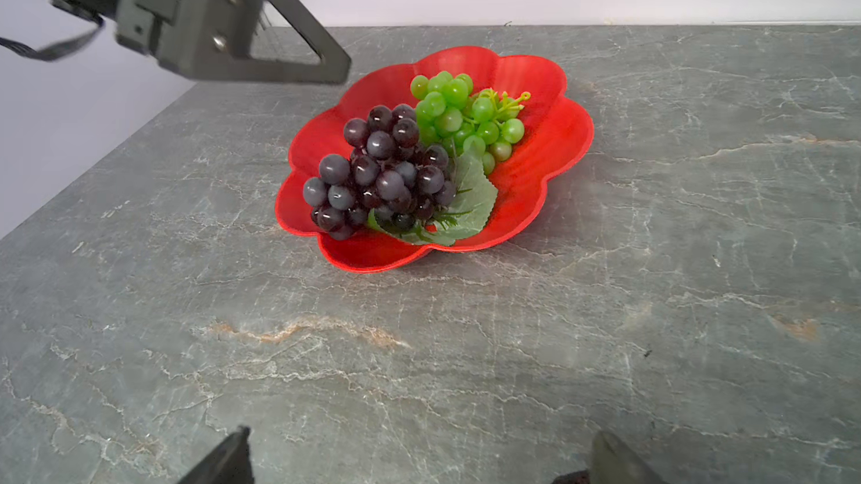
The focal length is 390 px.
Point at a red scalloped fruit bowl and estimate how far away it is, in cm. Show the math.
Location: (554, 144)
Opposite edges: (275, 204), (587, 114)
Size in the image = √((587 − 275)² + (204 − 114)²) = 325 px
True size ≈ 24.4 cm
Distance from the camera = focal length × true size ÷ size in the image = 390 × 24.4 ÷ 325 = 29.3 cm
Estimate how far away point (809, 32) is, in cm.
34.2
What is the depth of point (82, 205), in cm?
50.8
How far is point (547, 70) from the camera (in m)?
0.327
